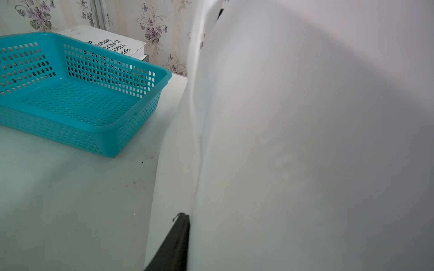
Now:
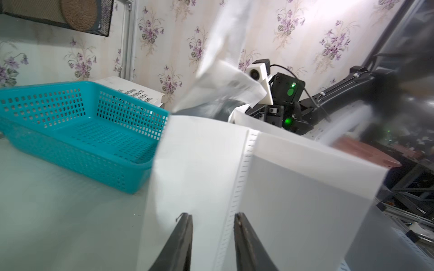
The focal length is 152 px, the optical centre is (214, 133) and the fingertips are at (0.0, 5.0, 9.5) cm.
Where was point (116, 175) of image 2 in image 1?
[85, 139]
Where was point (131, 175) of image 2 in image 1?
[101, 138]
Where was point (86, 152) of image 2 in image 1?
[43, 119]
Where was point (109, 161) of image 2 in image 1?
[70, 127]
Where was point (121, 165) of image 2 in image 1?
[84, 130]
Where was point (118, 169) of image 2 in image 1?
[84, 134]
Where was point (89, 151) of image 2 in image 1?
[47, 118]
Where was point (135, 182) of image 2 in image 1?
[110, 145]
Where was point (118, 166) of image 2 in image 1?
[82, 131]
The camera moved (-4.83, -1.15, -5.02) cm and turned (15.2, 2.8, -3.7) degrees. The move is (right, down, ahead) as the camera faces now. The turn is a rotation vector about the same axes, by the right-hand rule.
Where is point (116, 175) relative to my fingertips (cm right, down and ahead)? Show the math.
In image 1: (85, 139)
Lens distortion: small
Corrected for the turn = (85, 139) rotated by (-15.2, -2.8, 3.7) degrees = (64, 172)
Parallax in x = 64 - 116 = -52 px
Pixels from centre = 64 - 214 = -150 px
Depth = (focal length * move right - pixels from centre * move ahead) / parallax = (152 * (-4.83) - (-150) * (-5.02)) / (-52) = (-734.16 - 753) / (-52) = -1487.16 / (-52) = 28.6 cm
Right of the camera ~ -18.3 cm
Down from the camera ~ 7.4 cm
Offset = (right, down, depth) - fingertips = (-18.3, 7.4, 28.6) - (0.0, 5.0, 9.5) = (-18.3, 2.4, 19.1) cm
Between the fingers? no
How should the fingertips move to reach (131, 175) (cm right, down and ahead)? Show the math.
In image 1: (101, 138)
Lens distortion: small
Corrected for the turn = (101, 138) rotated by (-15.2, -2.8, 3.7) degrees = (83, 172)
Parallax in x = 83 - 131 = -48 px
Pixels from centre = 83 - 214 = -131 px
Depth = (focal length * move right - pixels from centre * move ahead) / parallax = (152 * (-4.83) - (-131) * (-5.02)) / (-48) = (-734.16 - 657.62) / (-48) = -1391.78 / (-48) = 29.0 cm
Right of the camera ~ -15.8 cm
Down from the camera ~ 7.4 cm
Offset = (right, down, depth) - fingertips = (-15.8, 7.4, 29.0) - (0.0, 5.0, 9.5) = (-15.8, 2.4, 19.5) cm
Between the fingers? no
